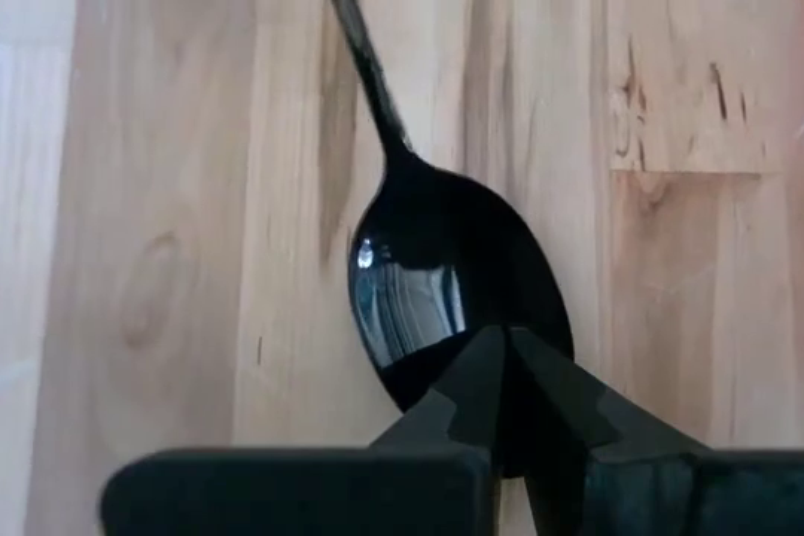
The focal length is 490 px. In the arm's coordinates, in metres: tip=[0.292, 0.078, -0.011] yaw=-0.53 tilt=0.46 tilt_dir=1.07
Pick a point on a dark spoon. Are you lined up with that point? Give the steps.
Dark spoon: at (441, 291)
Where the gripper would land: (509, 346)
Gap right in the image ≈ -0.015 m
Gap up in the image ≈ 0.012 m
Image right, in the arm's axes = (cos(yaw), sin(yaw)) = (cos(-0.53), sin(-0.53)) = (0.863, -0.506)
Image up, in the arm's axes = (-sin(yaw), cos(yaw)) = (0.506, 0.863)
Move = gap right × image right + gap up × image up = -0.015 × (0.863, -0.506) + 0.012 × (0.506, 0.863) = (-0.007, 0.018) m
New position = tip + move = (0.292, 0.078) + (-0.007, 0.018) = (0.285, 0.096) m
Length of the move = √((-0.007)² + 0.018²) = 0.019 m
Lined up (within 0.02 m)? 0.019 < 0.02, so yes
